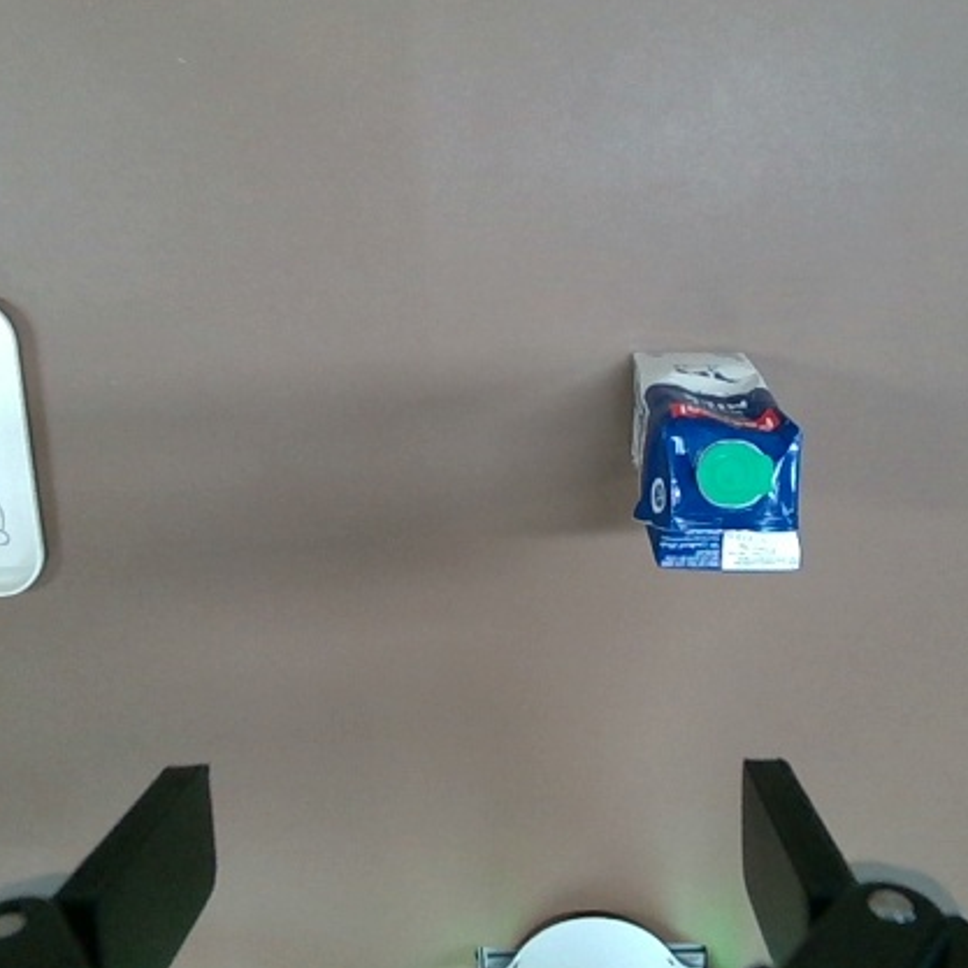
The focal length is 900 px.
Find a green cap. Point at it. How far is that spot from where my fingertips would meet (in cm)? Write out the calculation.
Where the fingertips would meet: at (478, 776), depth ≈ 16.4 cm
Green cap: at (734, 470), depth ≈ 42.2 cm
Forward = object depth − fingertip depth = 42.2 − 16.4 = 25.8 cm
Right of the fingertips ≈ 10.3 cm
Down from the fingertips ≈ -5.0 cm
Straight-line distance = √(forward² + right² + down²) = √(25.8² + 10.3² + (-5.0)²) = 28.2 cm
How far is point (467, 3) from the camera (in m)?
0.561
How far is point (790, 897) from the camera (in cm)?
12.0
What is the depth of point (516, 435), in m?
0.625
